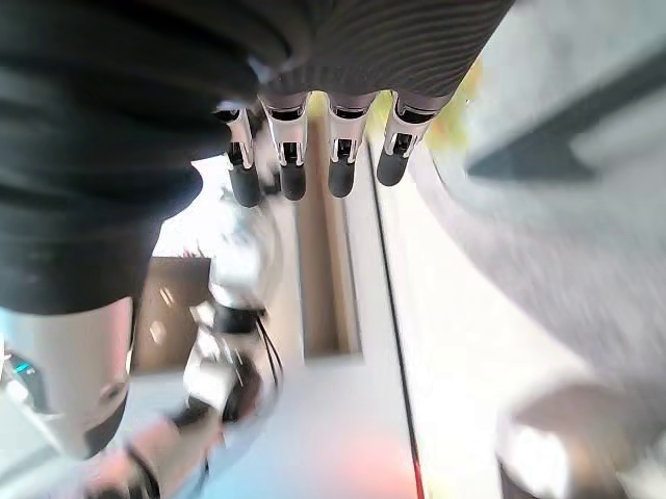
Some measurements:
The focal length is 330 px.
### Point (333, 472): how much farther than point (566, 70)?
~868 millimeters

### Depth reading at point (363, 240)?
~1681 millimeters

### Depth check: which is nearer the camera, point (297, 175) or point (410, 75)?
point (410, 75)

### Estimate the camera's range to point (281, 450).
~1368 millimeters

